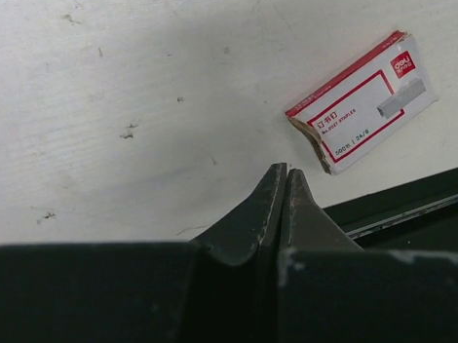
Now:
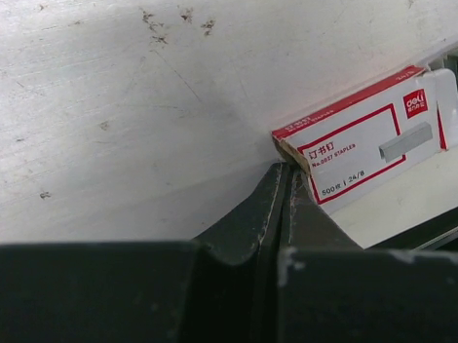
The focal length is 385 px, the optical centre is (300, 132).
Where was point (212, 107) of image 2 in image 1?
[304, 44]
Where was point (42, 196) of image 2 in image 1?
[178, 99]
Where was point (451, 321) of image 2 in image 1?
on the gripper
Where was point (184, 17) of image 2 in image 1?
out of view
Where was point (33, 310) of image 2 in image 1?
on the gripper
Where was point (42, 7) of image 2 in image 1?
out of view
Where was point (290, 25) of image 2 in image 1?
out of view
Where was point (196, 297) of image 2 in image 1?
on the gripper
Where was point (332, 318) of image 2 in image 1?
on the gripper
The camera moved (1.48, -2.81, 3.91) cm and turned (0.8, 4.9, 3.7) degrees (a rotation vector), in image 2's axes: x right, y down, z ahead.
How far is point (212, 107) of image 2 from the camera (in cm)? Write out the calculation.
Match in image 1: (304, 44)
Lens distortion: small
With the camera's turn undone = (304, 44) rotated by (-0.8, -4.9, -3.7) degrees = (266, 50)
Shift in y = 50 - 107 = -57 px
Pixels from centre = 50 - 132 = -82 px
Depth = (focal length × move down - pixels from centre × move ahead) / shift = (385 × (-2.81) - (-82) × 3.91) / (-57) = (-1081.85 - (-320.62)) / (-57) = -761.23 / (-57) = 13.4 cm
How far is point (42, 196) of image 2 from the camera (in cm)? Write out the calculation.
Match in image 1: (178, 99)
Lens distortion: small
With the camera's turn undone = (178, 99) rotated by (-0.8, -4.9, -3.7) degrees = (139, 113)
Shift in x = 139 - 42 = 97 px
Pixels from centre = 139 - 300 = -161 px
Depth = (focal length × move right - pixels from centre × move ahead) / shift = (385 × 1.48 - (-161) × 3.91) / 97 = (569.8 - (-629.51)) / 97 = 1199.31 / 97 = 12.4 cm
